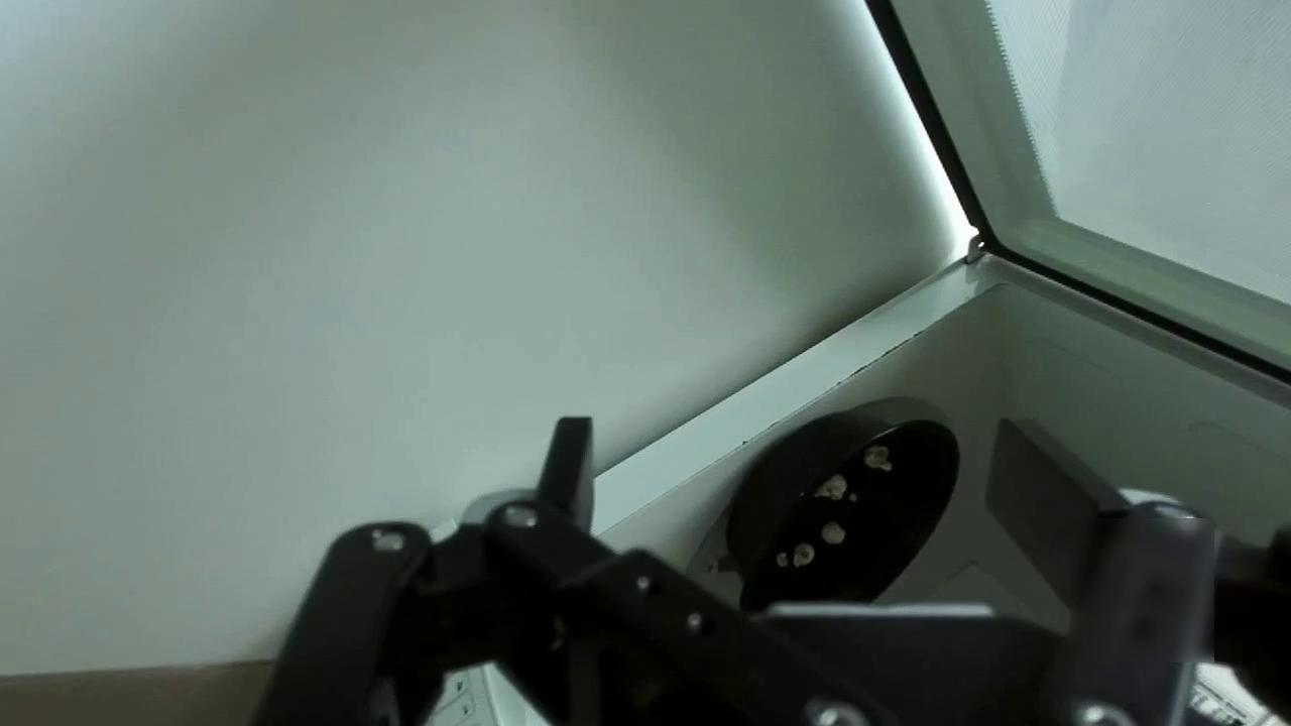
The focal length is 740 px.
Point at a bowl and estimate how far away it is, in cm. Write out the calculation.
Location: (893, 514)
Edges: (725, 513), (953, 494)
Span in pixels = sqrt((953 - 725)^2 + (513 - 494)^2) = 229 px
Actual span ≈ 15.9 cm
Depth = focal length * actual span / span in pixels = 740 * 15.9 / 229 = 51.4 cm
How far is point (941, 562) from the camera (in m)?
0.668
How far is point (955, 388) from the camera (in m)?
0.566
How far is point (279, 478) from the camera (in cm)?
37.3
